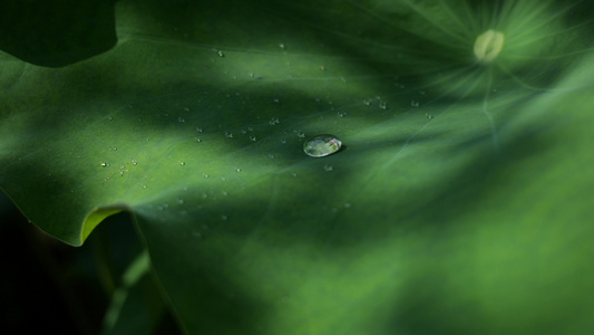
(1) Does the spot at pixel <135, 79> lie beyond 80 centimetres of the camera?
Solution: no
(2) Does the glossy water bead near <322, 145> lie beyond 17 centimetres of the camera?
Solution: yes
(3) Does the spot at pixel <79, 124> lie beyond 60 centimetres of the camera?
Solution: no
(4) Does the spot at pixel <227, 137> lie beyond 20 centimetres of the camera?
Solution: yes
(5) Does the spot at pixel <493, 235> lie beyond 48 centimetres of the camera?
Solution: no
